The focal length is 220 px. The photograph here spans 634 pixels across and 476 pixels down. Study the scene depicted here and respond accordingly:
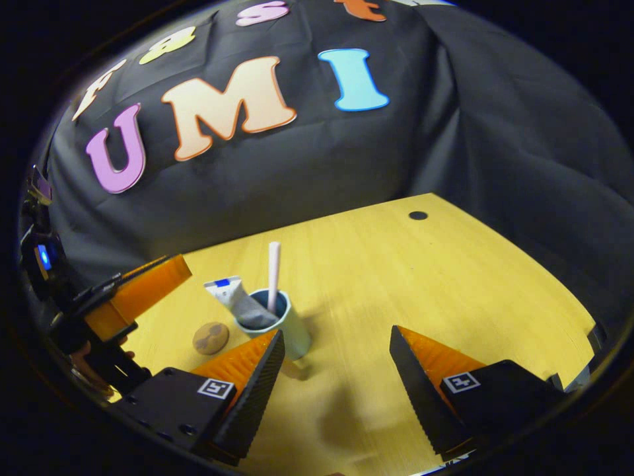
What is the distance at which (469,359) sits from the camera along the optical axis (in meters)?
0.073

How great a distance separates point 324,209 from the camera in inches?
25.41

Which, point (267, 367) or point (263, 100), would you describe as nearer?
point (267, 367)

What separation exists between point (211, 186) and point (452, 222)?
0.665 meters

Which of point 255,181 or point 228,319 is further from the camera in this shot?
point 255,181

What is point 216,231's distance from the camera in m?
0.631

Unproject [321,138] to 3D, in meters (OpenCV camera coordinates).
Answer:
(0.008, -0.316, 0.533)

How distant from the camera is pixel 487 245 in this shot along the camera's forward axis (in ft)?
1.071

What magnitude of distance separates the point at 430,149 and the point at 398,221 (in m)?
0.359

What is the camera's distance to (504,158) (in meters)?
0.424

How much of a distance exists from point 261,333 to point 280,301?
6.5 cm

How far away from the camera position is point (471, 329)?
19.7 cm

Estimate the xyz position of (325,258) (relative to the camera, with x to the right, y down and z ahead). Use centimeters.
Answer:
(1.8, 4.9, 43.7)

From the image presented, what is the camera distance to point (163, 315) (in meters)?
0.368

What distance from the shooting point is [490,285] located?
244 millimetres

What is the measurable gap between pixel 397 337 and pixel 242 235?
0.614m

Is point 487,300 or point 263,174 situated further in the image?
point 263,174

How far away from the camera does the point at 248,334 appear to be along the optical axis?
19.8 cm

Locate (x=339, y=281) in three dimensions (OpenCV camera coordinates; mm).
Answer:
(39, 88, 362)

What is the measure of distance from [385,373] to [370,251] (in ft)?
0.906

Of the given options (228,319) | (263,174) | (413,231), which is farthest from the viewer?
(263,174)

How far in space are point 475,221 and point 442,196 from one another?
27.9 centimetres

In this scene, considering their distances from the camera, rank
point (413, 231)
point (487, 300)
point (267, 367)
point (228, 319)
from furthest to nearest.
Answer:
point (413, 231), point (228, 319), point (487, 300), point (267, 367)
